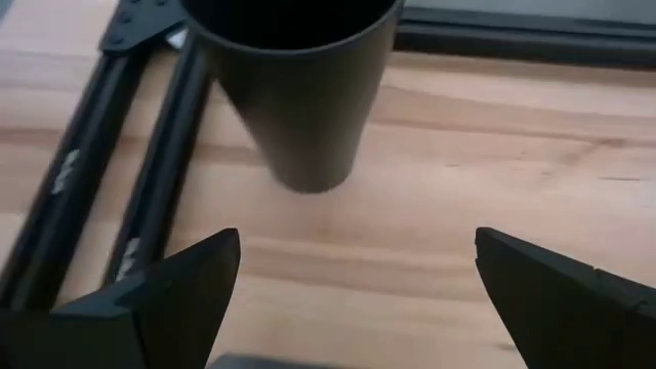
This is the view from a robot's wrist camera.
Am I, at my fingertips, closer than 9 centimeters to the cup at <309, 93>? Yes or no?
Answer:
Yes.
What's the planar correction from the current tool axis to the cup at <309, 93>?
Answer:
Left by 1.8 centimeters; up by 4.6 centimeters.
